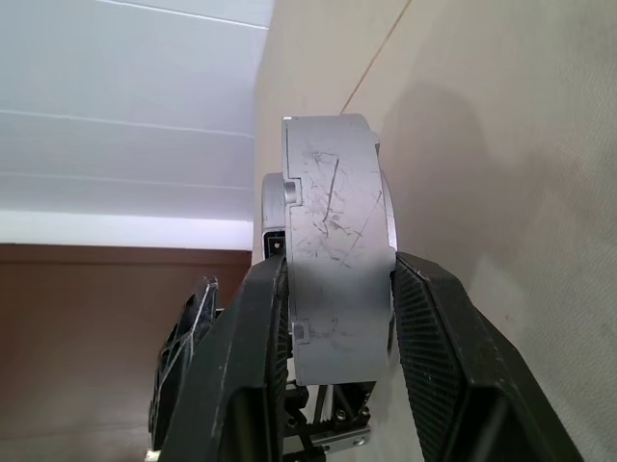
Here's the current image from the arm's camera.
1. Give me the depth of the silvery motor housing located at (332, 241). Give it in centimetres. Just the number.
9.4
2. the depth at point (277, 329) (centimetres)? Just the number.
6.9
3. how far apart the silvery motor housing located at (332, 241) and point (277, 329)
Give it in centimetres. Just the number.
3.2
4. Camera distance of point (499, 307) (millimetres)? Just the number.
123
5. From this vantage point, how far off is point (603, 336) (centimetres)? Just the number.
9.3
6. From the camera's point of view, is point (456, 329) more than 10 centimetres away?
nope
